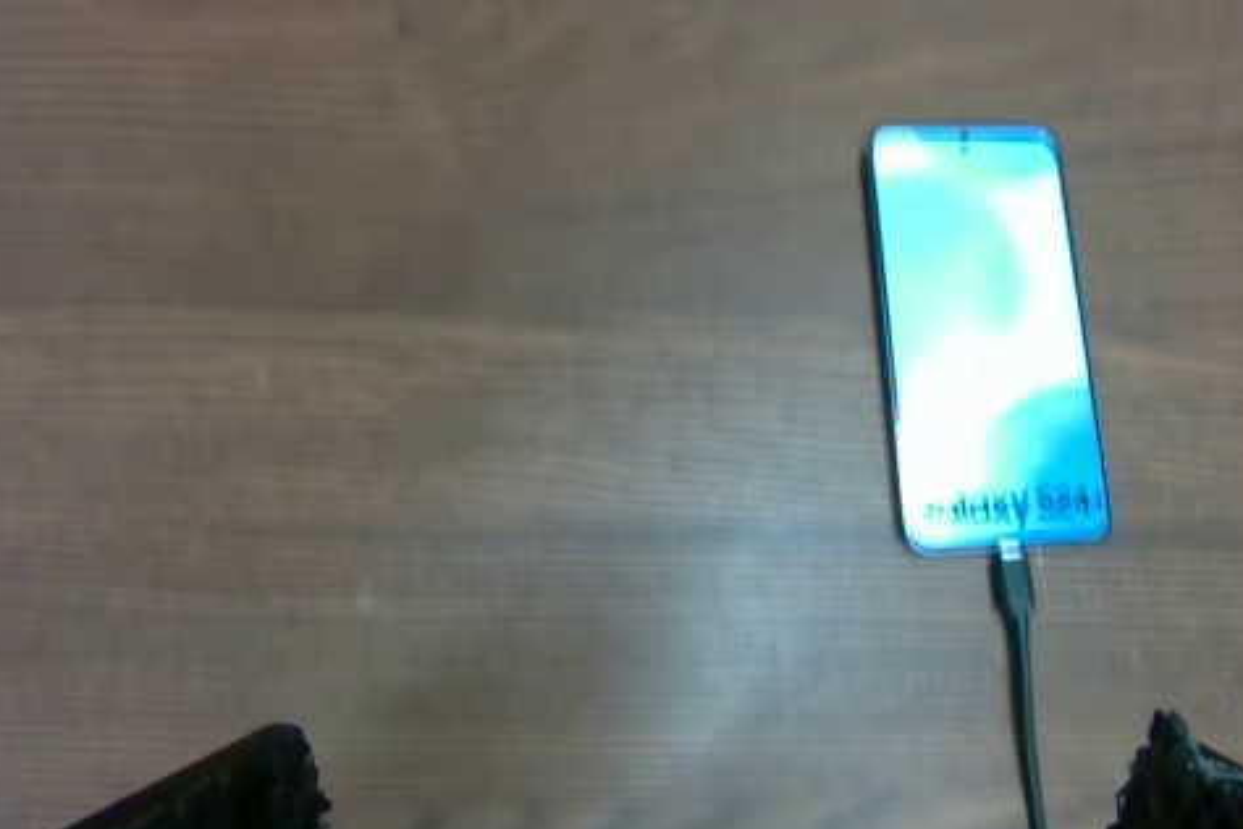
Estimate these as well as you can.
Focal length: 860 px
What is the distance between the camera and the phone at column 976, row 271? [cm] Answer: 31.2
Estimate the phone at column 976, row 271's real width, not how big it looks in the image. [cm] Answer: 7.4
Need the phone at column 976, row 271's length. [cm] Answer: 15.9
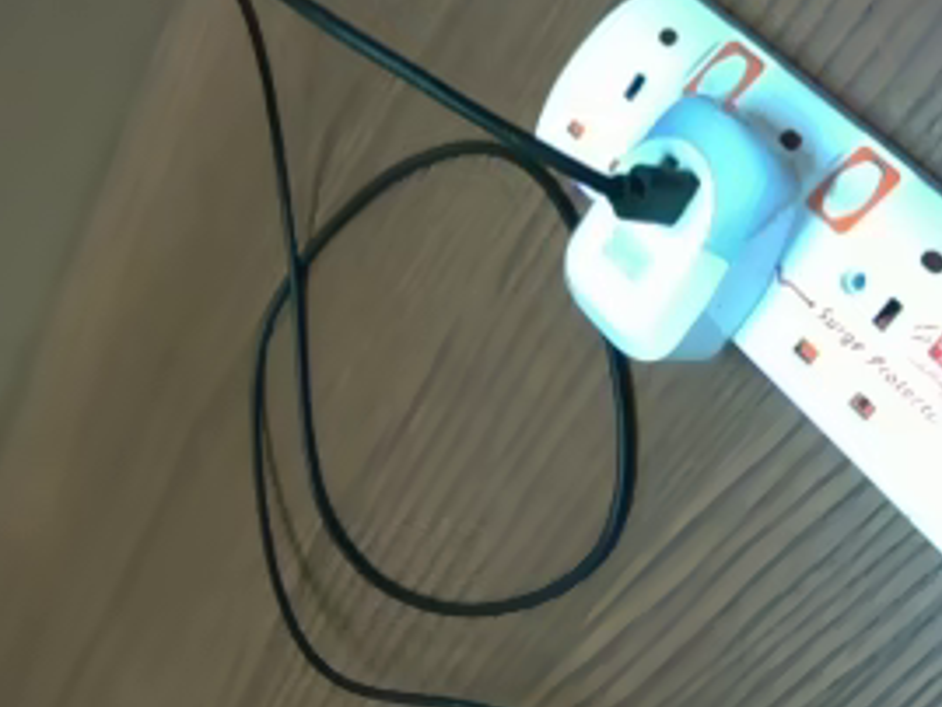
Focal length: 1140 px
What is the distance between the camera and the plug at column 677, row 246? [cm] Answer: 30.4
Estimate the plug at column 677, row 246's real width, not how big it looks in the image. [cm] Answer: 6.9
